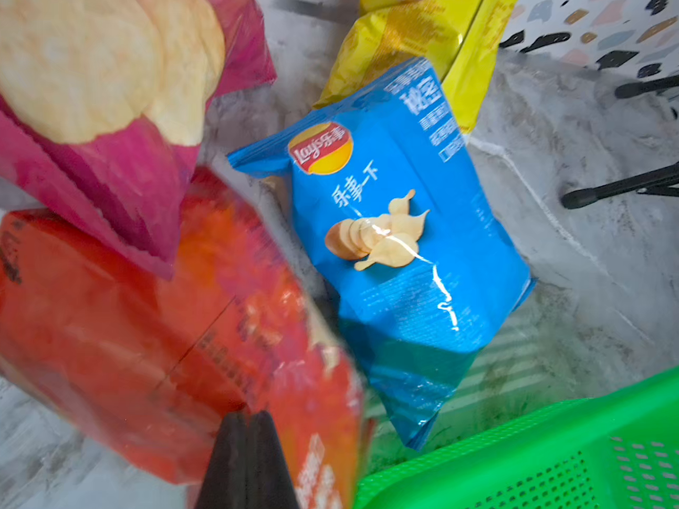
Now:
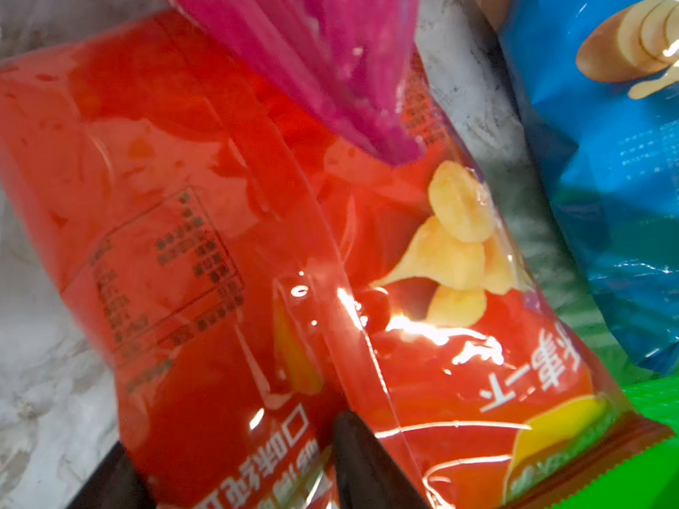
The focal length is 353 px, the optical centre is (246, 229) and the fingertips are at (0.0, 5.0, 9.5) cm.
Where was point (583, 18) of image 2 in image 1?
[321, 224]
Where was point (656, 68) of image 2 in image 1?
[362, 255]
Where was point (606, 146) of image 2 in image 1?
[355, 295]
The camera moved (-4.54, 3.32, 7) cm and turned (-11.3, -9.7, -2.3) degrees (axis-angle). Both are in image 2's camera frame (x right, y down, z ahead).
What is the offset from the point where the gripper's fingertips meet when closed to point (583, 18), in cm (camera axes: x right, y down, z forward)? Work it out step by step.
In image 1: (321, 224)
Lens distortion: small
Without the rotation = (321, 224) rotated by (11.3, 9.7, 2.3) degrees = (391, 155)
Disparity in x = 391 - 583 = -192 px
Pixels from centre = 391 - 246 = 145 px
Depth = (focal length × move right - pixels from centre × move ahead) / disparity = (353 × (-4.54) - 145 × 7) / (-192) = (-1602.62 - 1015) / (-192) = -2617.62 / (-192) = 13.6 cm
Right of the camera ≈ 13.0 cm
Down from the camera ≈ -7.6 cm
From the fingertips = (right, down, depth) - fingertips = (13.0, -7.6, 13.6) - (0.0, 5.0, 9.5) = (13.0, -12.6, 4.1) cm
Between the fingers? no
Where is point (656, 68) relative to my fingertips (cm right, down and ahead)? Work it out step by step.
In image 1: (362, 255)
Lens distortion: small
Without the rotation = (362, 255) rotated by (11.3, 9.7, 2.3) degrees = (434, 191)
Disparity in x = 434 - 656 = -222 px
Pixels from centre = 434 - 246 = 188 px
Depth = (focal length × move right - pixels from centre × move ahead) / disparity = (353 × (-4.54) - 188 × 7) / (-222) = (-1602.62 - 1316) / (-222) = -2918.62 / (-222) = 13.1 cm
Right of the camera ≈ 15.2 cm
Down from the camera ≈ -5.7 cm
From the fingertips = (right, down, depth) - fingertips = (15.2, -5.7, 13.1) - (0.0, 5.0, 9.5) = (15.2, -10.7, 3.6) cm
Between the fingers? no
